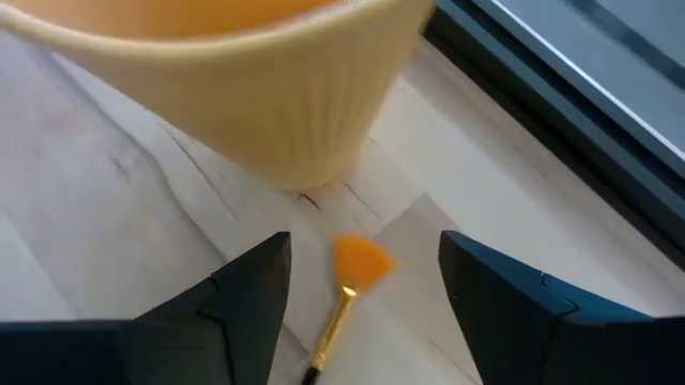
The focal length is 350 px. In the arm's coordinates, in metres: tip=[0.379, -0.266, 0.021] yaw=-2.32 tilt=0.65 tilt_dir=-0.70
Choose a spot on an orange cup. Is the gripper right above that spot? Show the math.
Orange cup: pixel (236, 86)
Where the gripper would land: (370, 256)
Offset right in the picture ≈ -0.024 m
Offset up in the picture ≈ 0.015 m
Picture right, in the arm's axes = (cos(yaw), sin(yaw)) = (cos(-2.32), sin(-2.32)) = (-0.681, -0.732)
Picture up, in the arm's axes = (-sin(yaw), cos(yaw)) = (0.732, -0.681)
Move = offset right × picture right + offset up × picture up = -0.024 × (-0.681, -0.732) + 0.015 × (0.732, -0.681) = (0.027, 0.007) m
New position = tip + move = (0.379, -0.266) + (0.027, 0.007) = (0.406, -0.259) m
Length of the move = √(0.027² + 0.007²) = 0.028 m
Lined up (within 0.02 m)? 0.028 ≥ 0.02, so no
